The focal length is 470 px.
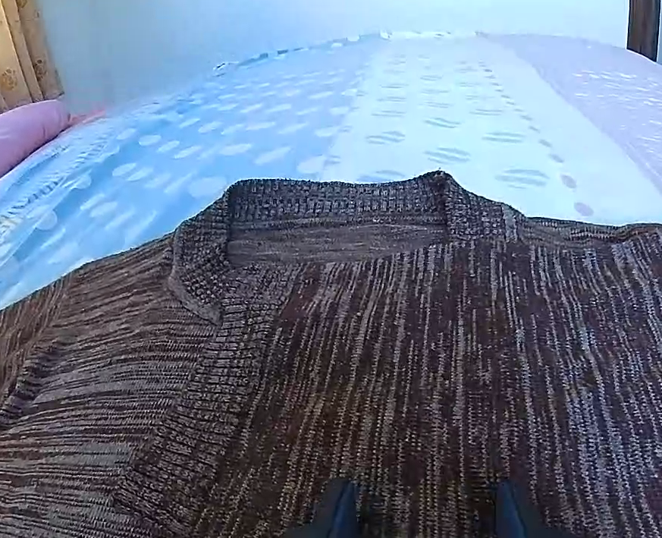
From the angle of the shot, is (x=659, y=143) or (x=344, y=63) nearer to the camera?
(x=659, y=143)

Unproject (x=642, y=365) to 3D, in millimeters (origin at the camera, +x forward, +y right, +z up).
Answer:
(124, 100, -28)

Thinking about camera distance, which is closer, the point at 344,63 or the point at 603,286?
the point at 603,286

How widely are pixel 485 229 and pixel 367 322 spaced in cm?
7.7

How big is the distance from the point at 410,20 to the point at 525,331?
2.061 meters

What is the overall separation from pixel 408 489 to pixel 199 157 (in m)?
0.396

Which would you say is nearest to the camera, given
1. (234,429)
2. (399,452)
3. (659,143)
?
(399,452)

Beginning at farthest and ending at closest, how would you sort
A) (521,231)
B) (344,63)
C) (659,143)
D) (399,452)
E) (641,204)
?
(344,63)
(659,143)
(641,204)
(521,231)
(399,452)

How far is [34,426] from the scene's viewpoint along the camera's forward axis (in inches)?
6.72

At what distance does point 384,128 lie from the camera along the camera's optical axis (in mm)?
376

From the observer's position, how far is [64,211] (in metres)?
0.436

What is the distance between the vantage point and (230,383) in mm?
162

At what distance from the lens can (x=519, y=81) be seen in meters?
0.504

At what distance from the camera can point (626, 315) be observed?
0.468ft

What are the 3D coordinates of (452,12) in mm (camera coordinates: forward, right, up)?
(1799, 459, 1164)

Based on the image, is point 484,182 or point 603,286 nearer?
point 603,286

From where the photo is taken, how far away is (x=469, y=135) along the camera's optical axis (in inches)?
13.40

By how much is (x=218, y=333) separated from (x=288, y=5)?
6.874 ft

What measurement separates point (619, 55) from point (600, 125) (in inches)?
24.05

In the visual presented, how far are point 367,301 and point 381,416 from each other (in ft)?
0.179

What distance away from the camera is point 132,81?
2106 millimetres

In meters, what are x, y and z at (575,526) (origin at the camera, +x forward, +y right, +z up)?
(0.090, 0.060, -0.063)

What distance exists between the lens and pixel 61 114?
1.170 meters
